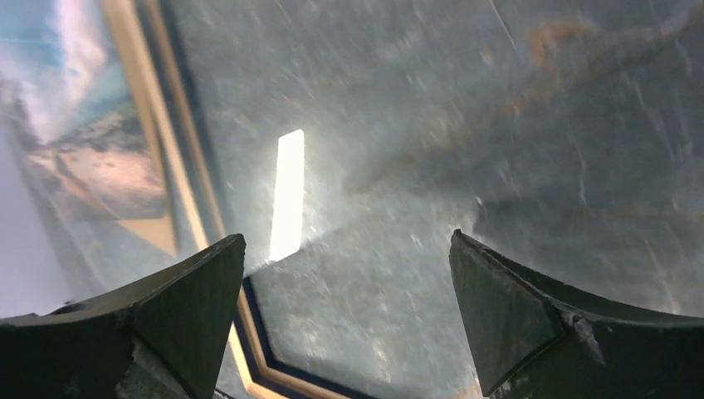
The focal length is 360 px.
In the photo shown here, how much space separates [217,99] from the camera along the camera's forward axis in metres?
0.24

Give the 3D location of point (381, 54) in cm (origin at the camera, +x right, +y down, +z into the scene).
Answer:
(1.4, -6.5, 15.9)

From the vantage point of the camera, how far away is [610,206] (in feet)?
0.41

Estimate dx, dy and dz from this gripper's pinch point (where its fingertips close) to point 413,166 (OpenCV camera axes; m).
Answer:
(0.031, -0.032, 0.016)

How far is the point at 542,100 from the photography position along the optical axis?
0.417ft

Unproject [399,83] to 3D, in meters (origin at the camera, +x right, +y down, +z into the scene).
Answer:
(0.022, -0.052, 0.158)

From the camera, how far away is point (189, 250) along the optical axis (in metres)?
0.33

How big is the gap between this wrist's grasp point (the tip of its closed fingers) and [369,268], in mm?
57

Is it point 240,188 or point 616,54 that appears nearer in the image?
point 616,54

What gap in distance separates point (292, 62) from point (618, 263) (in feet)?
0.56

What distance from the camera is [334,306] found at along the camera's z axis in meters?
0.23

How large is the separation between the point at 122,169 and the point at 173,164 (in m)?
0.09

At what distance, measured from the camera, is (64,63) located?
361 millimetres

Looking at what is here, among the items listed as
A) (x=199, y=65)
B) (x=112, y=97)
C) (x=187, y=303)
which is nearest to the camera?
(x=187, y=303)

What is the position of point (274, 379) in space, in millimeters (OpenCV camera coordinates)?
(-61, 142, 285)

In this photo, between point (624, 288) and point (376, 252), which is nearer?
point (624, 288)

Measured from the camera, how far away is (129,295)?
0.08 meters

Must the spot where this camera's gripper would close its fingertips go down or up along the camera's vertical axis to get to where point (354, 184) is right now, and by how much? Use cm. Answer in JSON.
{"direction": "up", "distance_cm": 2.6}

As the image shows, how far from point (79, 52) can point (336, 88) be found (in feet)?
0.99

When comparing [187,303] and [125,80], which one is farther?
[125,80]

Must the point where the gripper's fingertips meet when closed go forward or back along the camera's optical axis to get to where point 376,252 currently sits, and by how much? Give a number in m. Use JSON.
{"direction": "forward", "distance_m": 0.045}

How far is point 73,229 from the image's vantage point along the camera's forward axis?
527mm

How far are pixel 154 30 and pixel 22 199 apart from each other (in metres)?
0.68

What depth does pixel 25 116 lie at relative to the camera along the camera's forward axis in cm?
49.2

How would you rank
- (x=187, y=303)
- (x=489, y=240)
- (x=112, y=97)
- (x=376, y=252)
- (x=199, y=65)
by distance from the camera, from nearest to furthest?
(x=187, y=303), (x=489, y=240), (x=376, y=252), (x=199, y=65), (x=112, y=97)

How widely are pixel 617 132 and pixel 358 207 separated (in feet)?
0.38

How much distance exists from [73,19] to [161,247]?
0.22 meters
